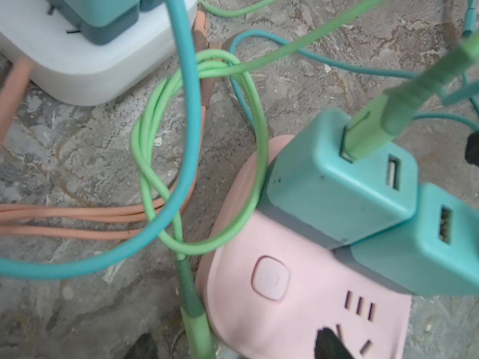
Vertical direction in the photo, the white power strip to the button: down.
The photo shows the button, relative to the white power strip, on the right.
